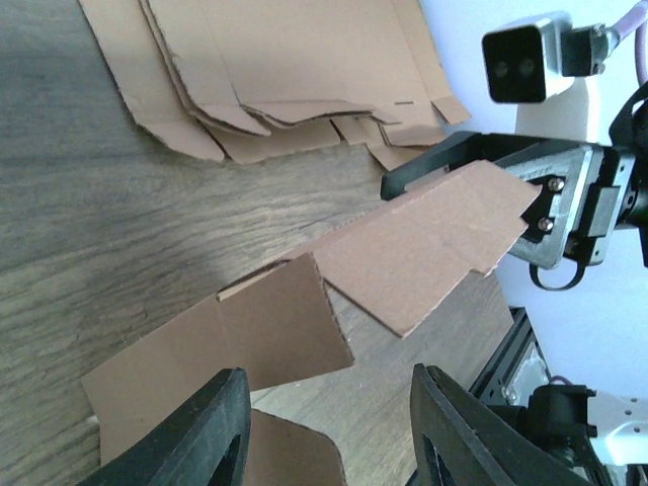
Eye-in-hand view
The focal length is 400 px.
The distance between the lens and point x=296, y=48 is 0.478m.
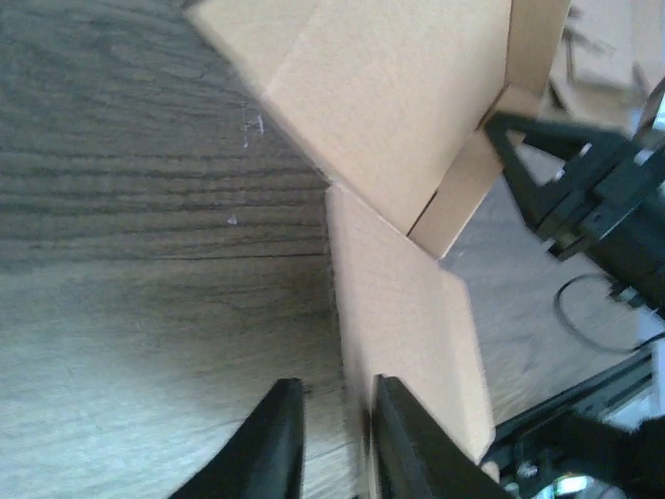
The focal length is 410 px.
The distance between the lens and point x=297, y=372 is 0.266m.
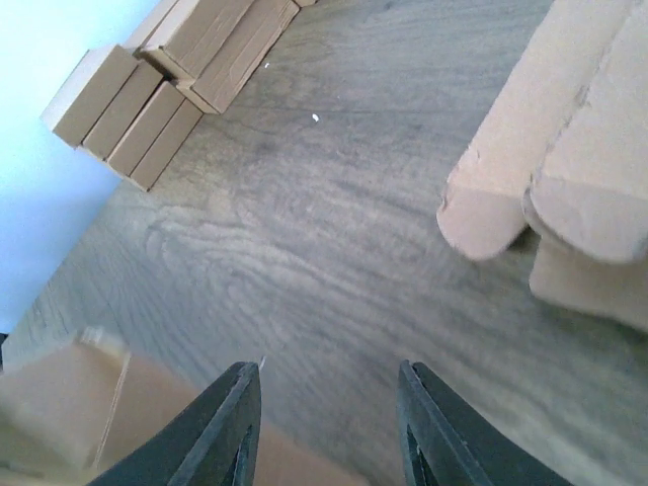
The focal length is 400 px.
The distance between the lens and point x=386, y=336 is 0.224m.
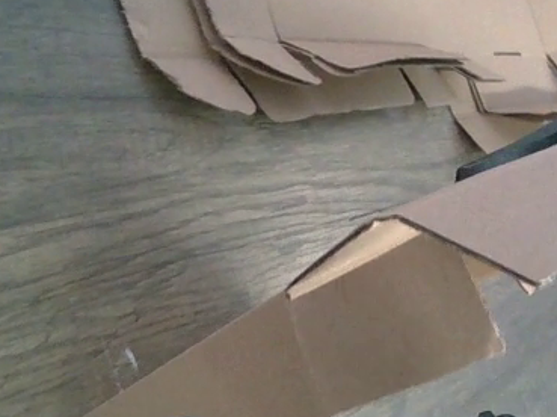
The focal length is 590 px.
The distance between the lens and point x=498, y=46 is 0.632m.
